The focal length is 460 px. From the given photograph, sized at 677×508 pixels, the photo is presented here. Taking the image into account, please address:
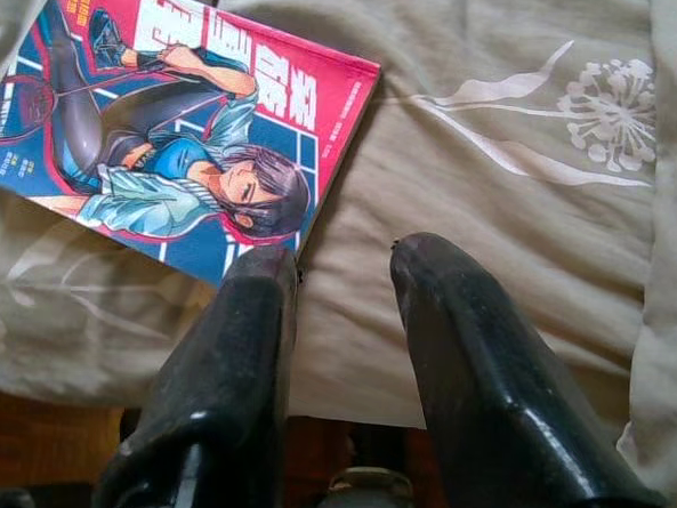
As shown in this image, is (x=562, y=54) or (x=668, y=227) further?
(x=562, y=54)

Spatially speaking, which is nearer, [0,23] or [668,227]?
[668,227]

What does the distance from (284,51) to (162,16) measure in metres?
0.081

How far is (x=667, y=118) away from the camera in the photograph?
0.220 m

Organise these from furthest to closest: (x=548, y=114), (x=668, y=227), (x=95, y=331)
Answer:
(x=95, y=331), (x=548, y=114), (x=668, y=227)

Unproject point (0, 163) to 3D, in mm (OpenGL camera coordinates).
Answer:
(-195, 52, -262)

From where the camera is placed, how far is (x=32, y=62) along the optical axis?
277 mm

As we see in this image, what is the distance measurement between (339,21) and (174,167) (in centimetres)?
12.9

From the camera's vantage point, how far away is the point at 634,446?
21.1 centimetres

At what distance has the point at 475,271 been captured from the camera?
0.255ft

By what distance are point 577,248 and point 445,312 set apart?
0.197 metres

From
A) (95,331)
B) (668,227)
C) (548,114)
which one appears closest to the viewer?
(668,227)

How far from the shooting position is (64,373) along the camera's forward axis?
29.8 cm

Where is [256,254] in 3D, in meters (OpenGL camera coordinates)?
(-0.015, 0.000, -0.085)

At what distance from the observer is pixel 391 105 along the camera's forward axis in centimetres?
25.9

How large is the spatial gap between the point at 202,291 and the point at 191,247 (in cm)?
3.6

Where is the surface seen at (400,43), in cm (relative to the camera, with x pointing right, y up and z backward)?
(3.5, 12.2, -26.2)

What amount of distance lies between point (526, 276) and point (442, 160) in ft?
0.253

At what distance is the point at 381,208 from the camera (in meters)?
0.254

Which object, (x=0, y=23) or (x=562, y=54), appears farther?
(x=0, y=23)

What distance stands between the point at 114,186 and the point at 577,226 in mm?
254

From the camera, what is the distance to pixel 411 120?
25.7 centimetres

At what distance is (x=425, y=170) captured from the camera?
0.253m
